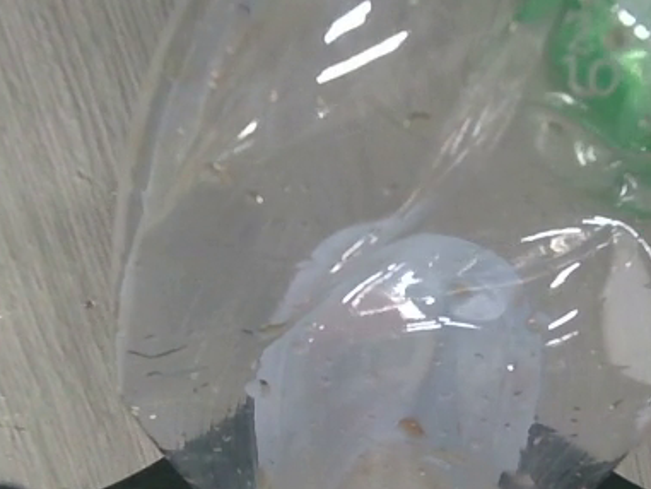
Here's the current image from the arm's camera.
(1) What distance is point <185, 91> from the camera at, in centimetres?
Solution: 29cm
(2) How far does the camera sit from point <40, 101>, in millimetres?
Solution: 273mm
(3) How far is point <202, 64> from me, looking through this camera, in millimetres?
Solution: 293mm
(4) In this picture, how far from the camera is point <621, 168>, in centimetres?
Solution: 34cm
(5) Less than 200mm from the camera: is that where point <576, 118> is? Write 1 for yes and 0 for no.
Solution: 0
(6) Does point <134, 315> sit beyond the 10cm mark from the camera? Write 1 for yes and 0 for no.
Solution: 1
